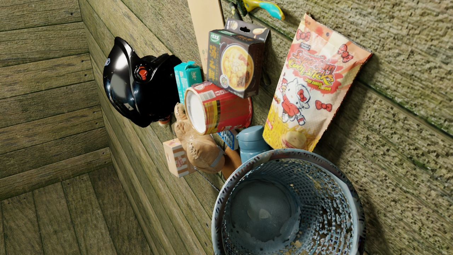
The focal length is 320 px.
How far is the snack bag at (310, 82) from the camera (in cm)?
50.1
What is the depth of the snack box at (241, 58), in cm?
62.1
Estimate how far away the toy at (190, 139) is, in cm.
84.3
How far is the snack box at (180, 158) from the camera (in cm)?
94.5
